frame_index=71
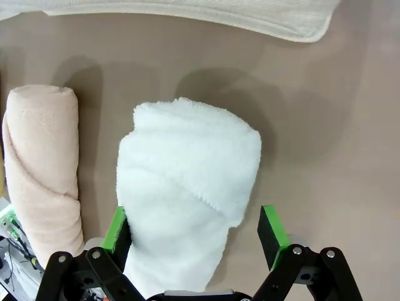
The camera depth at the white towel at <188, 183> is 109 millimetres.
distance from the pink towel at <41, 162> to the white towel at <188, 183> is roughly 135 millimetres
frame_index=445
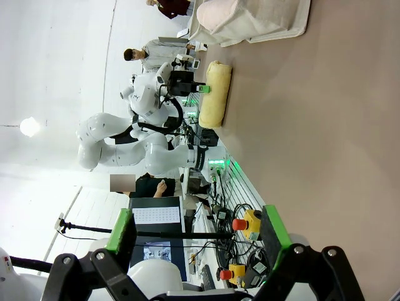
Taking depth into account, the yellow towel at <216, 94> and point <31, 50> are 4986 millimetres apart.
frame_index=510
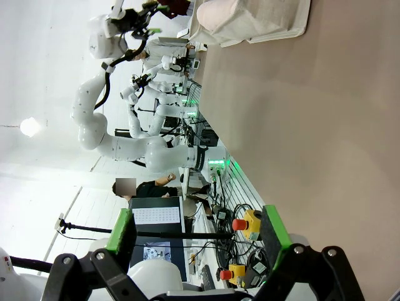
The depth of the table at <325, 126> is 276 millimetres.
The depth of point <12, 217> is 2492 millimetres.
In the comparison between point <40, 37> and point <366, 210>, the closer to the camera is point <366, 210>.
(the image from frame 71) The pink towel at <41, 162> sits 156 millimetres from the camera.
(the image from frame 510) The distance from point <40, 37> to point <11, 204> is 3356 millimetres.
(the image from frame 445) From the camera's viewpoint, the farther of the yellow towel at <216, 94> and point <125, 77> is point <125, 77>.
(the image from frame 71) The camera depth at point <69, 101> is 169 millimetres.
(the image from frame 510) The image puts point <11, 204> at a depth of 2691 millimetres.
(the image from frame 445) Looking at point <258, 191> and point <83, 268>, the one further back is point <258, 191>.
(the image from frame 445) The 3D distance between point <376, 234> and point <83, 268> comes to 251 millimetres.
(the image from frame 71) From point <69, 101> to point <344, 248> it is 278 millimetres.
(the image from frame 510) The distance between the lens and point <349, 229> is 212 millimetres.
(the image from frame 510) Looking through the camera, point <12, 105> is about 3634 millimetres away.
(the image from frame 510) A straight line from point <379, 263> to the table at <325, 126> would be 191 millimetres long.
